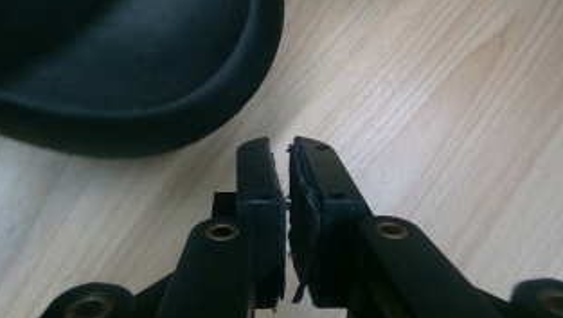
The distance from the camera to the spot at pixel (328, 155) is 0.10 m.
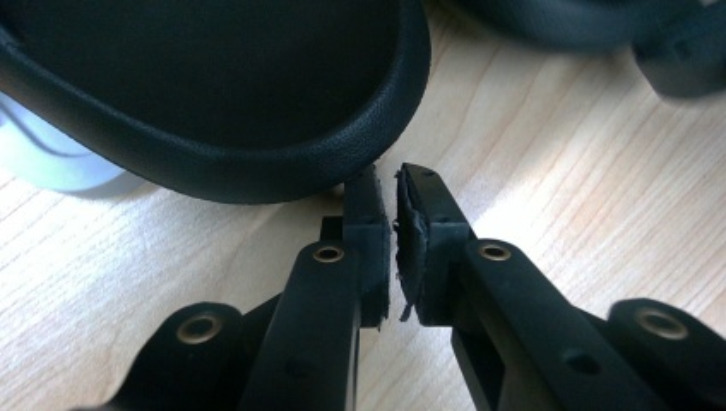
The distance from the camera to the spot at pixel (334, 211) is 0.11 m.
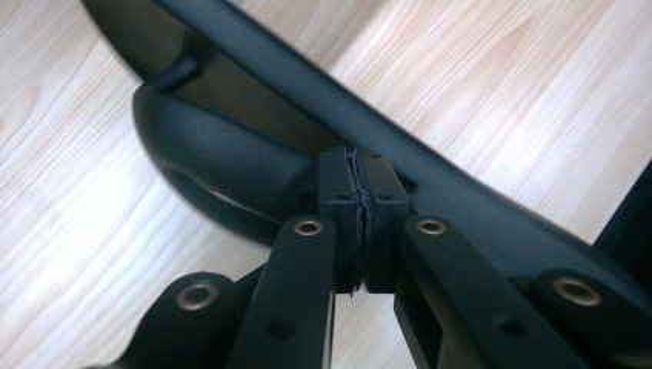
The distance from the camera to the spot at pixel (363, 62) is 0.23 m.
